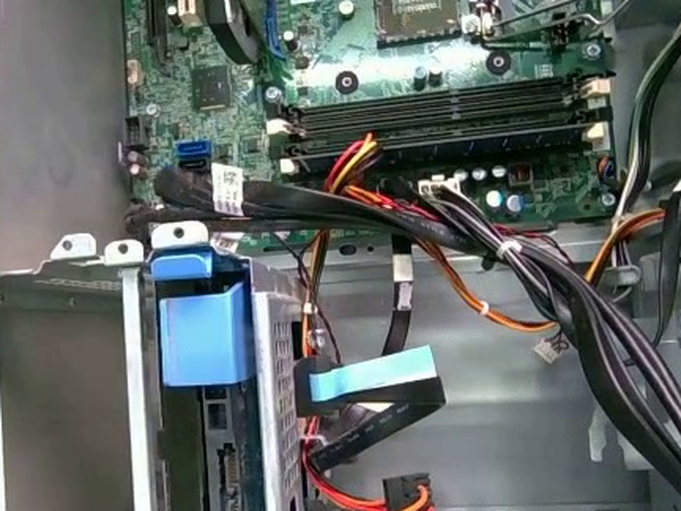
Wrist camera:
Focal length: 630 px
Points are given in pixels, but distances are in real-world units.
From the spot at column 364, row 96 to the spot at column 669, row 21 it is 14.8cm.
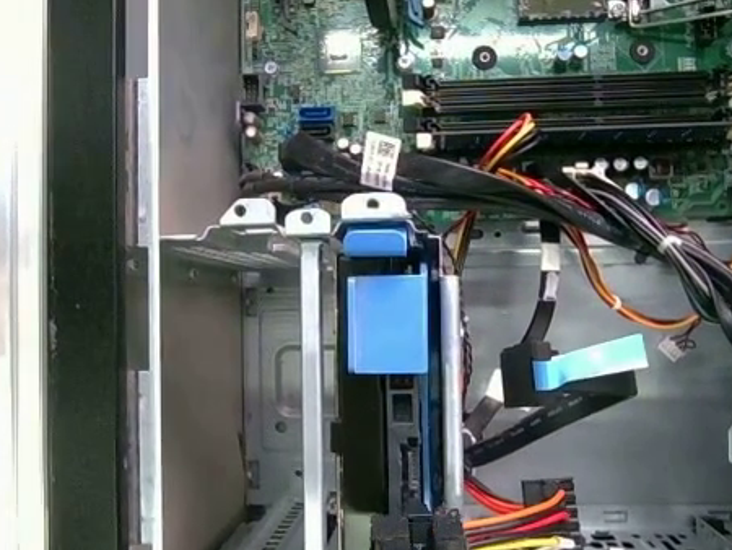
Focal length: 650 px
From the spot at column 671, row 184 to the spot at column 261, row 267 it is 19.9cm.
